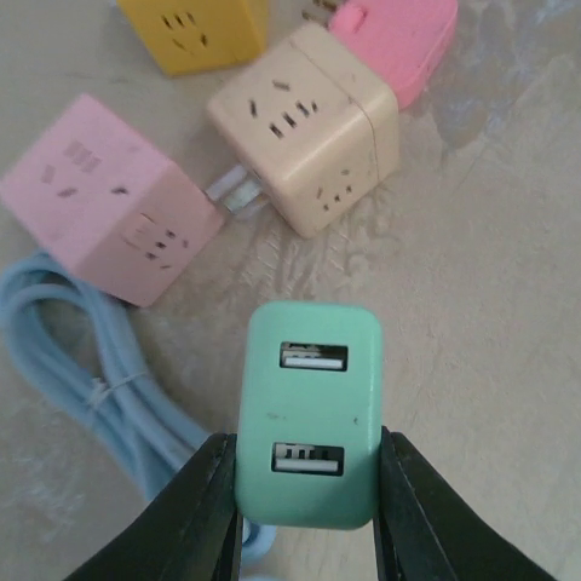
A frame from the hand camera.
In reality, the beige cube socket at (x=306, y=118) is 2.3 inches wide.
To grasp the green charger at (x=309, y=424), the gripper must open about 1.0 inches.
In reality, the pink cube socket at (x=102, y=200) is 2.2 inches wide.
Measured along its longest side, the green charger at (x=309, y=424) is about 1.5 inches.
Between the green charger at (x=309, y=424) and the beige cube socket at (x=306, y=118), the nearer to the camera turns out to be the green charger.
